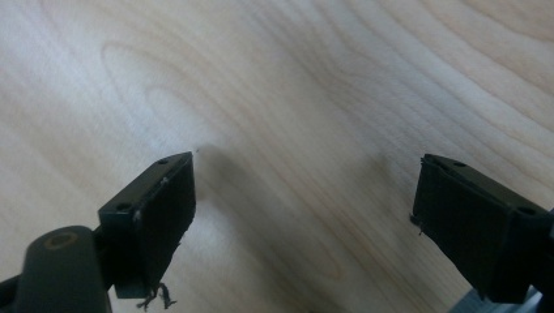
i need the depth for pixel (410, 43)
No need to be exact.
108 millimeters.
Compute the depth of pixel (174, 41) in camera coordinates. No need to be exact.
105 millimeters.
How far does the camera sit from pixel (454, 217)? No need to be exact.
76 millimeters.
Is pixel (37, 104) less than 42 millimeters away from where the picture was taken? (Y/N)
N.
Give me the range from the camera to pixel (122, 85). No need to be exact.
105 millimeters.
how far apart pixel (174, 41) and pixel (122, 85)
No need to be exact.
26 millimeters.
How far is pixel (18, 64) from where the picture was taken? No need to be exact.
104 millimeters.
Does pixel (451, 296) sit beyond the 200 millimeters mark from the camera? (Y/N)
N.
